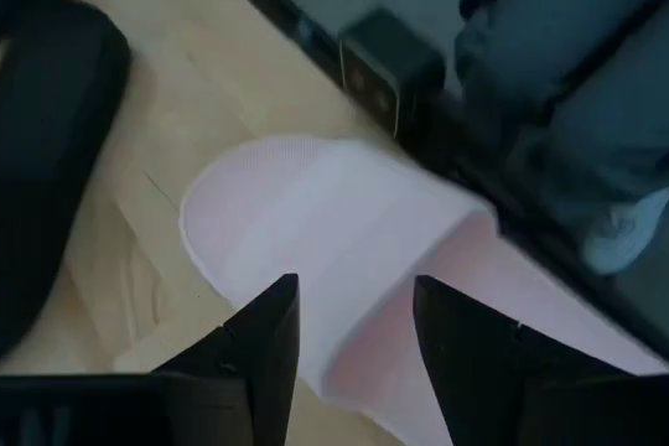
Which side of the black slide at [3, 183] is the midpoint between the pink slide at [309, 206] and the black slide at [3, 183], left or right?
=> right
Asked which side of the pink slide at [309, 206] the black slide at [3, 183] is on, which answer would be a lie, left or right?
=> right
